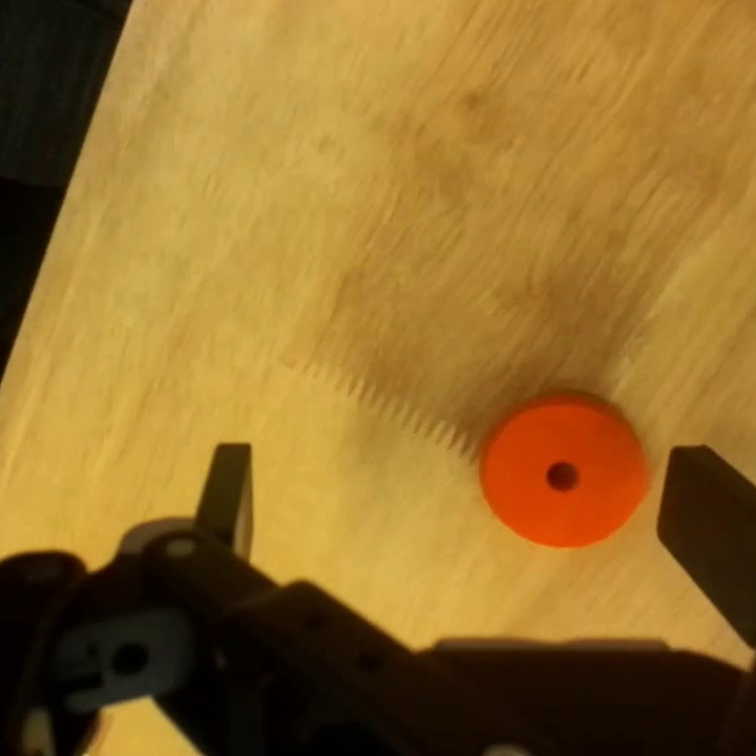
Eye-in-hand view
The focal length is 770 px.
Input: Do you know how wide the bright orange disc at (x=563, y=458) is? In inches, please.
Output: Probably around 1.4 in.
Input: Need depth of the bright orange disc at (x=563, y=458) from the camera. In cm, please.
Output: It's roughly 17.5 cm from the lens.
